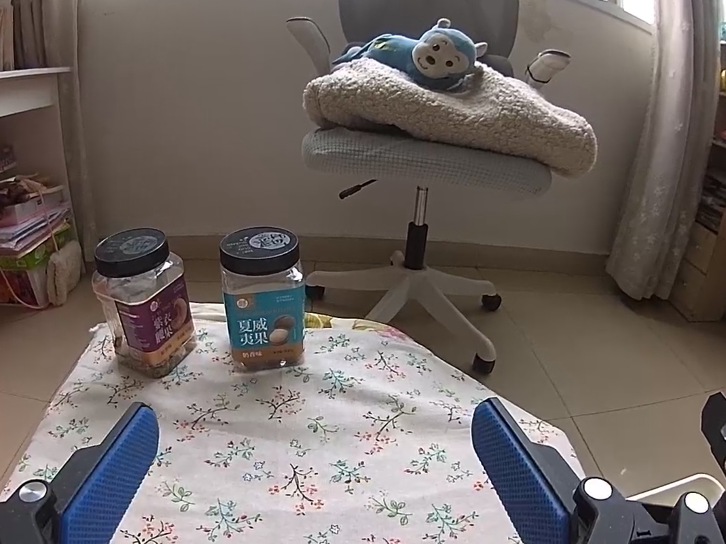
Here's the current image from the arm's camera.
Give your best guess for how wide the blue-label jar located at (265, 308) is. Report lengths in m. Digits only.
0.093
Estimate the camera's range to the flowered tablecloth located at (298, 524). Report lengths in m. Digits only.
0.318
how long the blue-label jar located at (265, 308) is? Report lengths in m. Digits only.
0.177
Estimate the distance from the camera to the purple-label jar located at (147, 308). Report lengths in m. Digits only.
0.434
